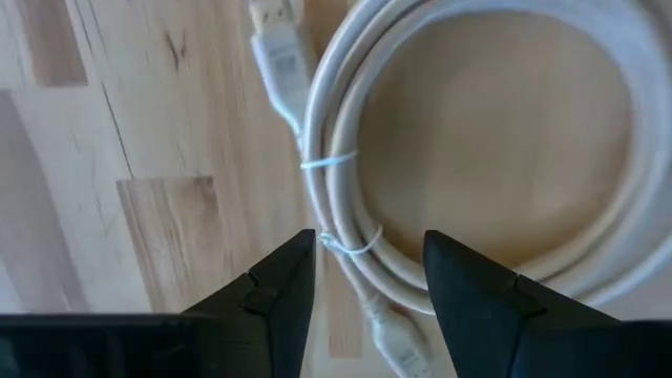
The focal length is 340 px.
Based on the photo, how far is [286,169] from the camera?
146 mm

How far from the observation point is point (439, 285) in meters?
0.090

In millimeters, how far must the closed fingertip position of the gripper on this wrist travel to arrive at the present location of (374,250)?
28

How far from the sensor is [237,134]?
0.466 ft

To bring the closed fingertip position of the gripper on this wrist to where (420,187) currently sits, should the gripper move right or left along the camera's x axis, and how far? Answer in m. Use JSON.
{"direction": "right", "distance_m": 0.024}

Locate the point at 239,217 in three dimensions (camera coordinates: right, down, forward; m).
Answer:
(-0.044, 0.012, 0.153)

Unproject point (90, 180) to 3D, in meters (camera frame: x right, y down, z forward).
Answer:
(-0.109, -0.005, 0.148)

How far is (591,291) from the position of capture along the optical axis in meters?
0.136

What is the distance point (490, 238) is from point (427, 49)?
0.084 meters

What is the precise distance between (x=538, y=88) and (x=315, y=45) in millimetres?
86

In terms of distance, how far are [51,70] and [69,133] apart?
25 millimetres

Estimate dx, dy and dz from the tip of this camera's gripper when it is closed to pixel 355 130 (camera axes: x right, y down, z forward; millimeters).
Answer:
(-4, -41, 12)

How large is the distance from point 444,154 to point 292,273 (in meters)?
0.089

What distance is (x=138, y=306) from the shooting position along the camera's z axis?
6.60 inches

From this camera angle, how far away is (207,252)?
158 millimetres

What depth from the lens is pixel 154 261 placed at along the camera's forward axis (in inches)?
6.30

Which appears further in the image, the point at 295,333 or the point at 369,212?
the point at 369,212

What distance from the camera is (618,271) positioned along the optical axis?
134 mm

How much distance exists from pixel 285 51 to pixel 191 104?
1.86 inches

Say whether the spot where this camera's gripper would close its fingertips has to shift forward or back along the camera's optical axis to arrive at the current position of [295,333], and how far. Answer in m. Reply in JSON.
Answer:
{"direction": "back", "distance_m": 0.030}

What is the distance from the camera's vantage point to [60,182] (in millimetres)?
149

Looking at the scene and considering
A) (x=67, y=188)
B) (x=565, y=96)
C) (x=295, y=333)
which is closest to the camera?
(x=295, y=333)

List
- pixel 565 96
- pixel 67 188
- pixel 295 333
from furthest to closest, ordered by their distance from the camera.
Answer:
1. pixel 67 188
2. pixel 565 96
3. pixel 295 333

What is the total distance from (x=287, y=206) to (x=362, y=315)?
66 mm

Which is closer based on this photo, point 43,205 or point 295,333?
point 295,333

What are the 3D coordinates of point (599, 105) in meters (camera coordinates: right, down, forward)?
(0.099, -0.033, 0.127)
